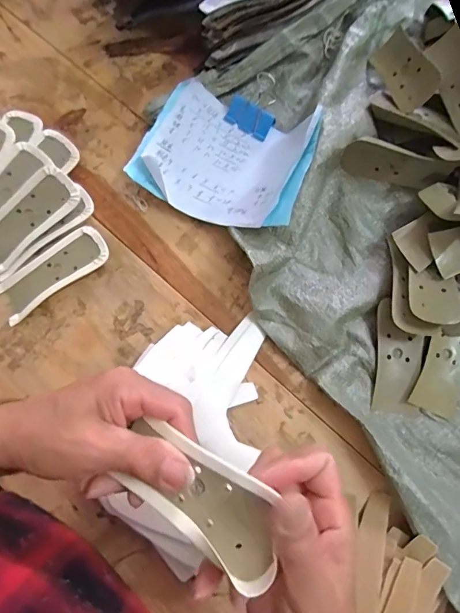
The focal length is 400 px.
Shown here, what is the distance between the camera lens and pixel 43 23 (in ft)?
1.62

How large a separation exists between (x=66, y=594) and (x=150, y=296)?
0.25 m

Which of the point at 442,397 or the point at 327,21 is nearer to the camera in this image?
the point at 442,397

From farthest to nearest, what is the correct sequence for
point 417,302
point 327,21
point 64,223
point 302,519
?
point 327,21 → point 64,223 → point 417,302 → point 302,519

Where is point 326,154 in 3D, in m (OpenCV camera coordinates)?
(0.092, -0.145, 0.384)

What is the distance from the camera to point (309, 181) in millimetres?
380

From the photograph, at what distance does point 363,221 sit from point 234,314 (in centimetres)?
16.3

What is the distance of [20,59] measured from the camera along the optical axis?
1.589ft

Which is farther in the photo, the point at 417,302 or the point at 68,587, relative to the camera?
the point at 417,302

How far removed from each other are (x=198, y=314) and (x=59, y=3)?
442 mm

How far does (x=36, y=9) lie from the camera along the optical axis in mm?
500

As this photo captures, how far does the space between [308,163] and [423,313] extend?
0.17 m

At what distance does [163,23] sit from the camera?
0.50 metres

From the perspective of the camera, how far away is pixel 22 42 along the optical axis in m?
0.49

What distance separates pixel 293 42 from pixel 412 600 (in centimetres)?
52.9

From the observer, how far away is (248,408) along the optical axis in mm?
374

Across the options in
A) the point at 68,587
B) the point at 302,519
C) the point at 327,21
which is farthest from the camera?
the point at 327,21

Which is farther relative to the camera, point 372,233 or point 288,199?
point 372,233

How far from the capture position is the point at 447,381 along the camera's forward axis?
371mm

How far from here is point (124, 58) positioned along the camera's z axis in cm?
48.3

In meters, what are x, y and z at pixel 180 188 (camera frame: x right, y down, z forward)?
(-0.051, -0.123, 0.418)

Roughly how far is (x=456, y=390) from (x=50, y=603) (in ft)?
1.15

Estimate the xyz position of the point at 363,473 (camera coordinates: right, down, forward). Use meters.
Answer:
(0.120, 0.150, 0.363)
